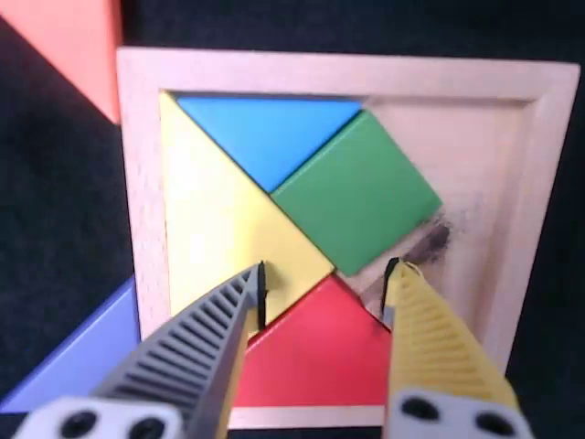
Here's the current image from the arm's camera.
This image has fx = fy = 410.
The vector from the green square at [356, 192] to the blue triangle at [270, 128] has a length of 3.0 cm.
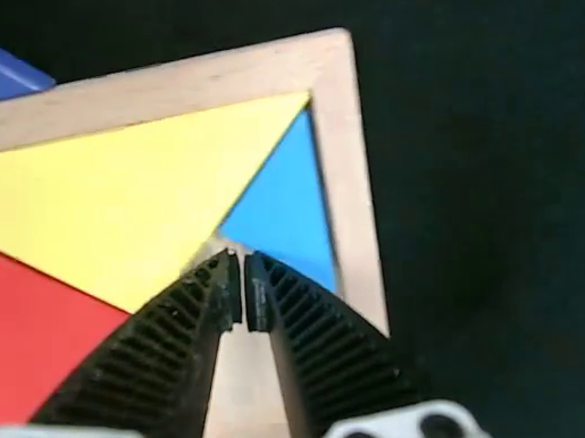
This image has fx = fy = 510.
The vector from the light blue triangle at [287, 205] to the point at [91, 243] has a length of 5.0 cm.
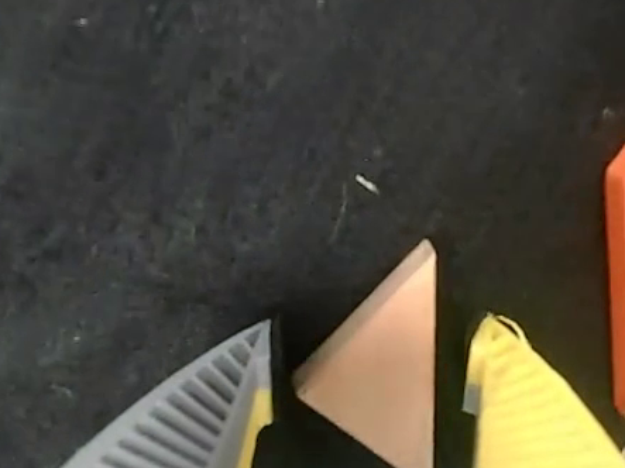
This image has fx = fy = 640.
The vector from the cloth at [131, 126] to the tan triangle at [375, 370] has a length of 5.9 cm.
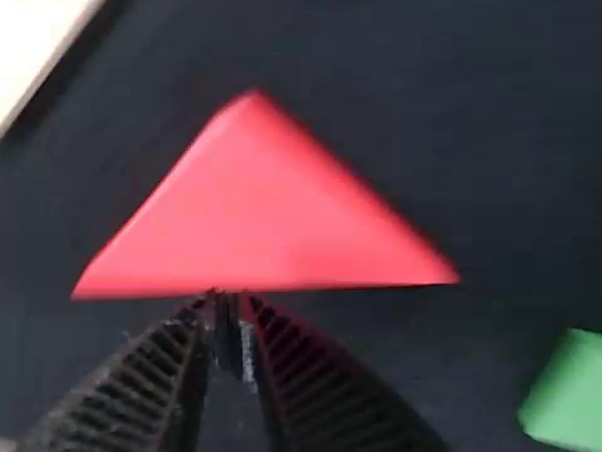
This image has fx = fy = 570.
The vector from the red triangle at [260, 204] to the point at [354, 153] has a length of 2.6 cm.
